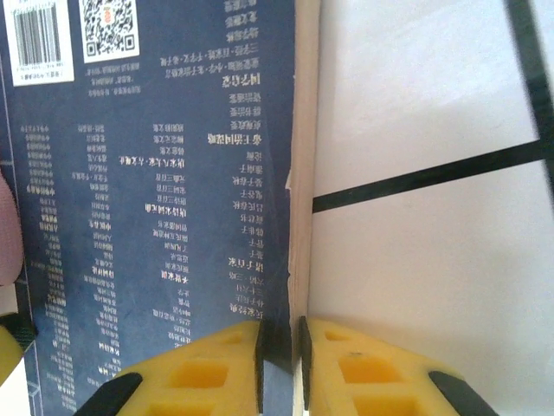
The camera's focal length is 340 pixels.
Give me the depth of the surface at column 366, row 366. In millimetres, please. 71 mm
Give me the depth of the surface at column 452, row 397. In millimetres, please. 55 mm
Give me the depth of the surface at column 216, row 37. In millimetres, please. 84 mm
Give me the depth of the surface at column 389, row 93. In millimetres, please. 78 mm
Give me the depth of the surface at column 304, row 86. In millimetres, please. 78 mm
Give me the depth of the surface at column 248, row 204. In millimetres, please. 88 mm
